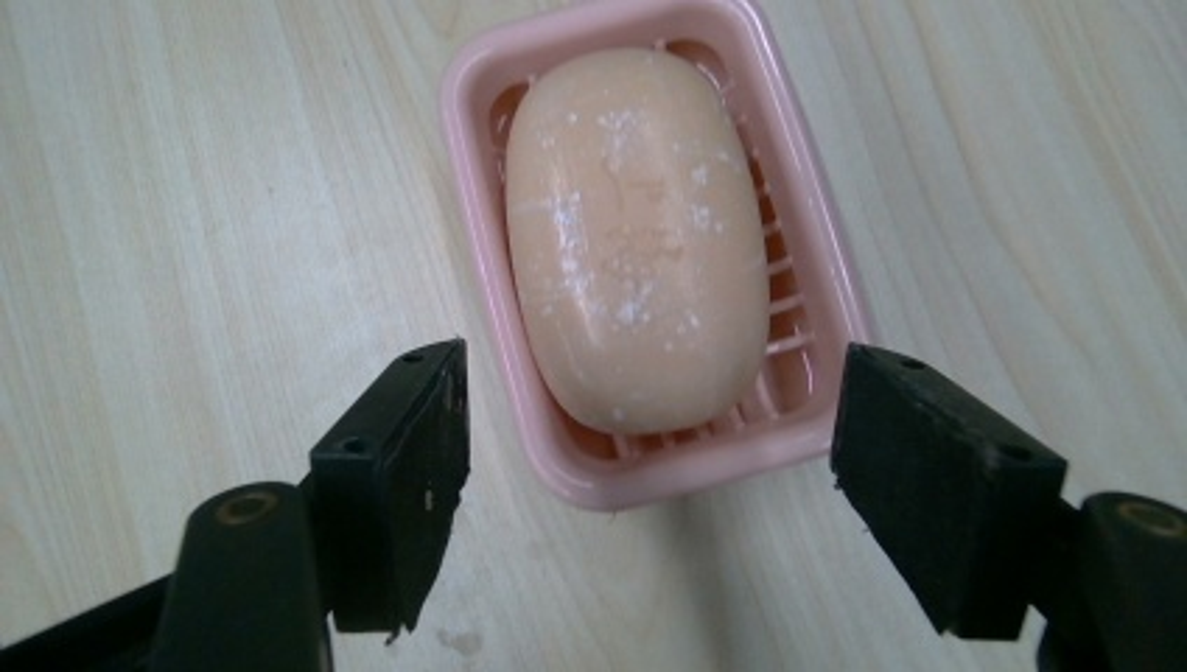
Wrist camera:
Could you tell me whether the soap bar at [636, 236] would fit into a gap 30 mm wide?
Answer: No
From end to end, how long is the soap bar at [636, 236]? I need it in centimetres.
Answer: 9.0 cm
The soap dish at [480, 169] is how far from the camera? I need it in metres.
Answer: 0.148 m
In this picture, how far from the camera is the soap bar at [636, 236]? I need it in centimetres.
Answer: 13.3 cm
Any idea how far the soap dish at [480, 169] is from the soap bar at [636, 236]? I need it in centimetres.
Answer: 4.4 cm
